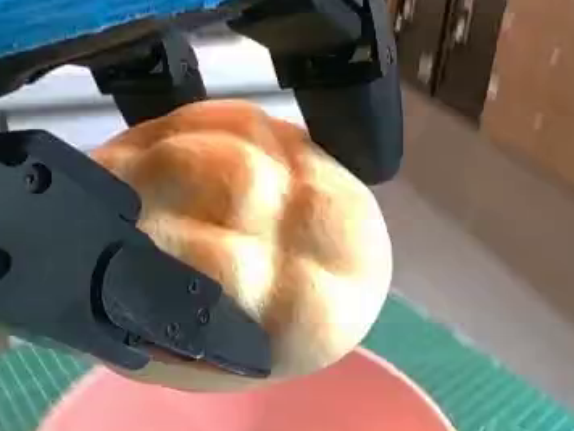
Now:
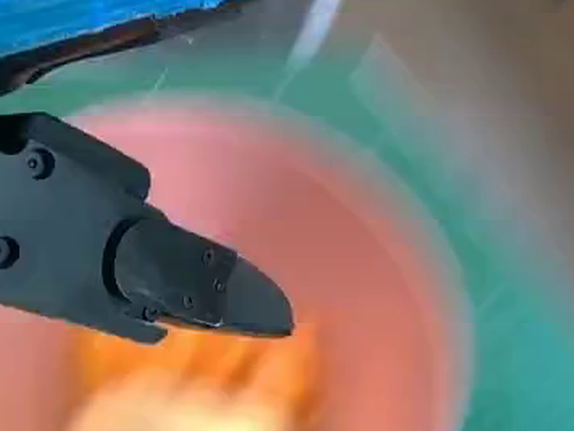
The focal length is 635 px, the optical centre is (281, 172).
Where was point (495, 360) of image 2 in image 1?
out of view
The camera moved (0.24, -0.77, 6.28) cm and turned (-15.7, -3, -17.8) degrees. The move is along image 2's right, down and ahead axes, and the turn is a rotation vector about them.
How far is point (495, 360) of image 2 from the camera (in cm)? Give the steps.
Same point in image 1: out of view, so can't triangulate
Depth ≈ 38.3 cm
